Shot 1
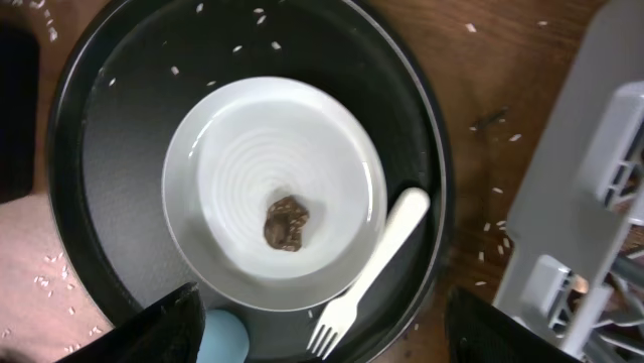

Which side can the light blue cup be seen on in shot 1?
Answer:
left
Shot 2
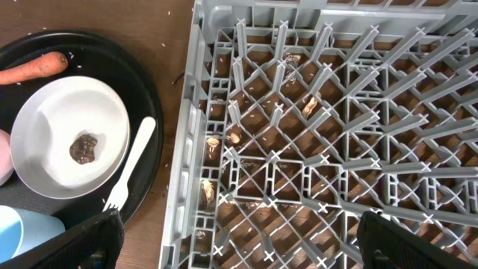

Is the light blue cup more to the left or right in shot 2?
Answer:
left
